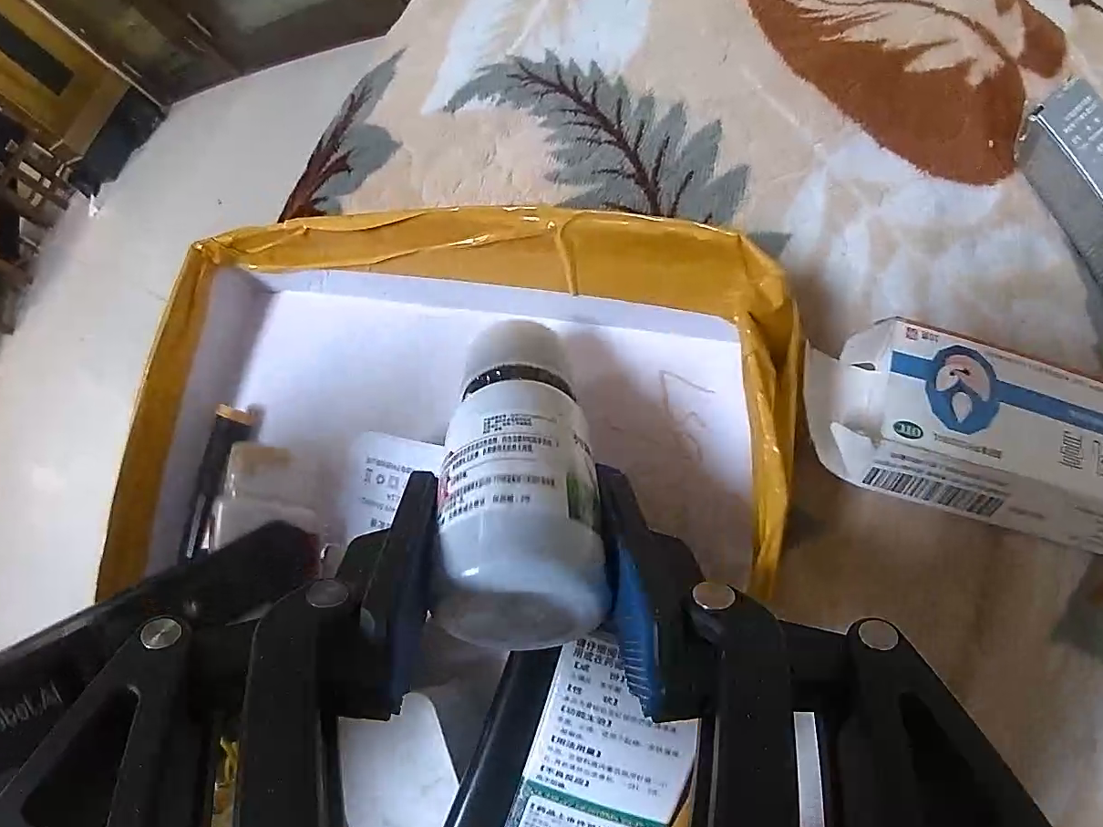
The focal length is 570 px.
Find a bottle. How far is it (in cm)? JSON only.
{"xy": [520, 549], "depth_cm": 9.2}
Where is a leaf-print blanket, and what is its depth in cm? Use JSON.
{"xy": [813, 63], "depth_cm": 14.9}
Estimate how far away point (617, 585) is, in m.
0.099
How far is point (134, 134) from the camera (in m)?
1.918
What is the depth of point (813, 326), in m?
0.136
